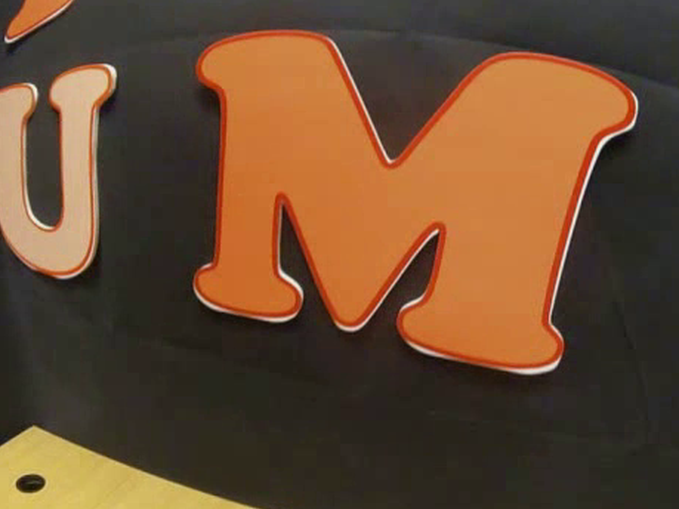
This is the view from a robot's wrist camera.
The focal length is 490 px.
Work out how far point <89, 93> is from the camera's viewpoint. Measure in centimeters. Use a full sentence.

Point <89, 93> sits 41.9 cm from the camera.

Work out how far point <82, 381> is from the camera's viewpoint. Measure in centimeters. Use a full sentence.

Point <82, 381> sits 56.4 cm from the camera.

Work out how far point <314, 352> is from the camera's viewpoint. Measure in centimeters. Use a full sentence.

Point <314, 352> sits 42.6 cm from the camera.

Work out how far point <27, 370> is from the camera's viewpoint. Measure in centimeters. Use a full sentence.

Point <27, 370> sits 61.5 cm from the camera.

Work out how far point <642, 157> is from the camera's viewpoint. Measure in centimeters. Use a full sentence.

Point <642, 157> sits 29.8 cm from the camera.

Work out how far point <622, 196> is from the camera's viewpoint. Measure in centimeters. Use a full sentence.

Point <622, 196> sits 31.2 cm from the camera.

